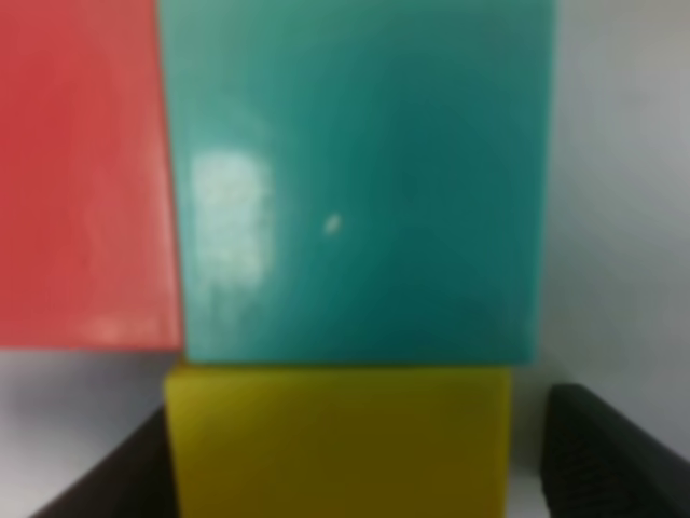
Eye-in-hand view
Q1. The teal block at 360,179 and the spot at 29,467: which of them is farther from the lens?
A1. the spot at 29,467

Q2. The spot at 33,428 and the spot at 628,503: which of them is farther from the lens?
A2. the spot at 33,428

Q3. Please tell me the depth of the spot at 252,116 as seen from the camera.
A3. 8.0 cm

Q4. What distance separates the spot at 345,94 from the camera?
A4. 8.0 cm

Q5. How far from the teal block at 360,179 is the spot at 252,116?
A5. 1.5 cm

Q6. Distance of the spot at 654,41 from the lens?
A6. 9.4 cm

Q7. Please determine how far apart the spot at 653,120 and the spot at 33,428 are.
A7. 11.0 cm

